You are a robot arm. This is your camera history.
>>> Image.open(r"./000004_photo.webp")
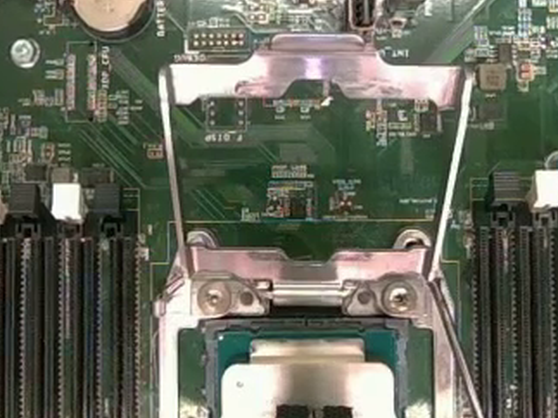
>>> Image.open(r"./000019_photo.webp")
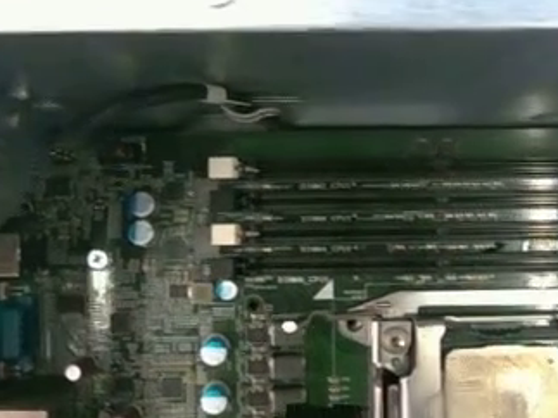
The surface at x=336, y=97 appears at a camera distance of 19.1 cm.
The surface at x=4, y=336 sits 21.2 cm from the camera.
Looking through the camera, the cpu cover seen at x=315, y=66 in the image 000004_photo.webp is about 17.4 cm away.
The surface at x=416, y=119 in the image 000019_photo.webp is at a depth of 21.3 cm.
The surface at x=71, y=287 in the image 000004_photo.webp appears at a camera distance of 17.7 cm.
